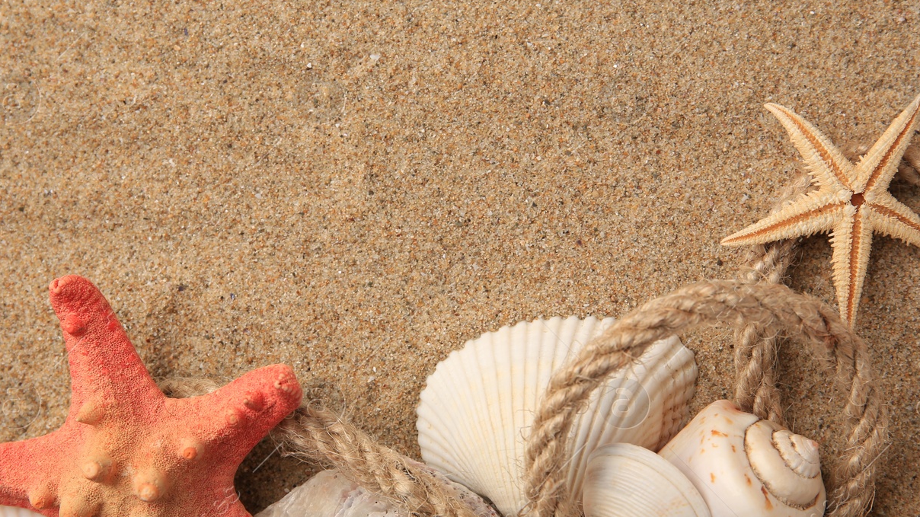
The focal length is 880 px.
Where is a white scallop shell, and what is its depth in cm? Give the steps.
Position in the image: (515, 390)
Opposite edges: (417, 429), (695, 373)
Apparent span = sqrt((695 - 417)**2 + (429 - 373)**2) = 284 px
Real span ~ 7.0 cm
Distance = focal length * real span / apparent span = 880 * 7.0 / 284 = 21.7 cm
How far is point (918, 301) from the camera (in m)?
0.229
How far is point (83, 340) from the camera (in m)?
0.208
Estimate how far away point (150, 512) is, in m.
0.200
